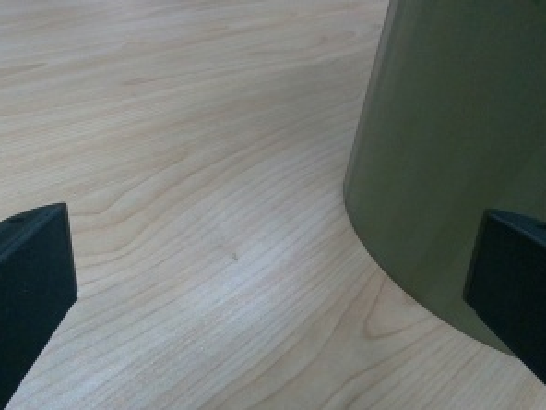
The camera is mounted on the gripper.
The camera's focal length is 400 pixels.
- Taking 51 mm as the threshold, is point (54, 229) beyond it from the camera? Return a boolean.
= True
- Taking 60 mm as the threshold, is the bucket wall at pixel (489, 124) beyond it from the camera? Return a boolean.
= True
- Taking 270 mm as the threshold, is point (192, 192) beyond it from the camera? Return a boolean.
= False
- Taking 54 mm as the threshold, is point (26, 266) beyond it from the camera? Return a boolean.
= True
- Taking 70 mm as the threshold, is point (349, 322) beyond it from the camera? Return a boolean.
= True
